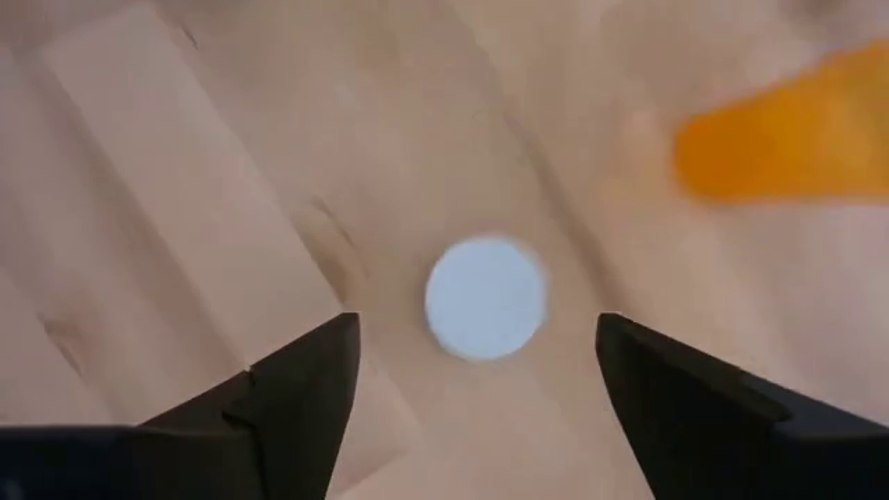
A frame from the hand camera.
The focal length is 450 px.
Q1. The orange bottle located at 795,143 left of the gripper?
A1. nope

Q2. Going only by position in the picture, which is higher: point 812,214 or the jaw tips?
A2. point 812,214

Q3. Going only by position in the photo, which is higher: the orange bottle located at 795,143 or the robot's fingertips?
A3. the orange bottle located at 795,143

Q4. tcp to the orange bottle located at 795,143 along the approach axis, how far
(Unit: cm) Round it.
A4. approximately 3cm

